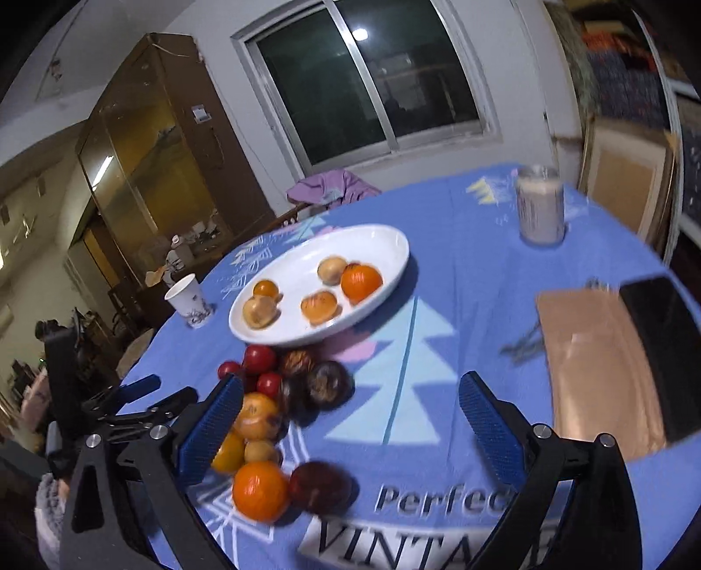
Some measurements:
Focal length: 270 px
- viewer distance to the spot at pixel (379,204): 57.3 centimeters.
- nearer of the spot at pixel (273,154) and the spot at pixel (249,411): The spot at pixel (249,411).
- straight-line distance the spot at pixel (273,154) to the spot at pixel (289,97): 38.7 centimeters.
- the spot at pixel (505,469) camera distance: 6.4 centimeters.
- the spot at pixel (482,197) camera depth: 42.7 centimeters.
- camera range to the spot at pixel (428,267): 32.7 centimeters.
